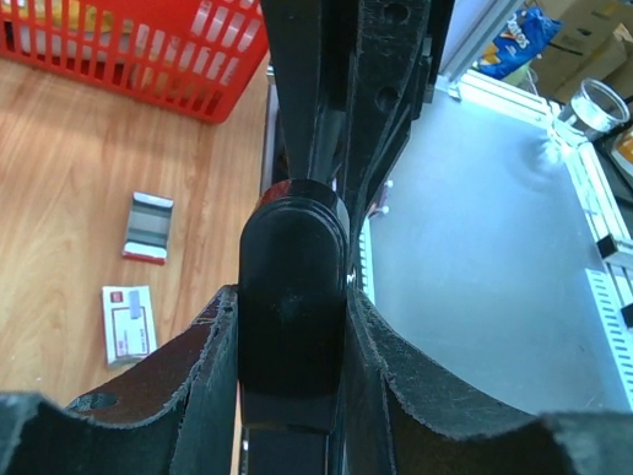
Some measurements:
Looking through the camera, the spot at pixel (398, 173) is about 0.685 m away.
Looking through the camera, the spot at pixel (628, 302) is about 0.744 m away.
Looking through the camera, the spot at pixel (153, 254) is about 0.475 m away.
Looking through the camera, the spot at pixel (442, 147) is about 0.758 m away.
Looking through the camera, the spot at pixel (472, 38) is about 0.793 m away.
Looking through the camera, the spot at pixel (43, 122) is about 0.510 m away.
